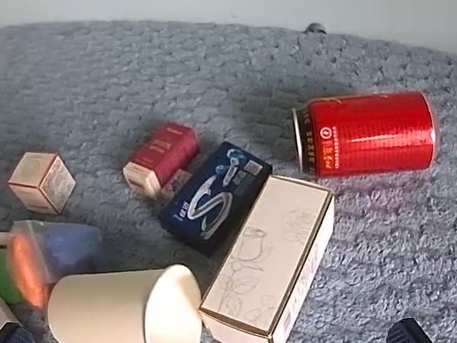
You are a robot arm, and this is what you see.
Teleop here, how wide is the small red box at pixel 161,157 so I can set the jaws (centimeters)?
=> 4
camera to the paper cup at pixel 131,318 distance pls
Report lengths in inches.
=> 10
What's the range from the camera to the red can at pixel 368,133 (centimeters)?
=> 31
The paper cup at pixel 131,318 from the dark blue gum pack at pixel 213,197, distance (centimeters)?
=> 13
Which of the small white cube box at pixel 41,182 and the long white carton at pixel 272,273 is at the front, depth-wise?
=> long white carton
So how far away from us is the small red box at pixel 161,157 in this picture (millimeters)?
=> 373
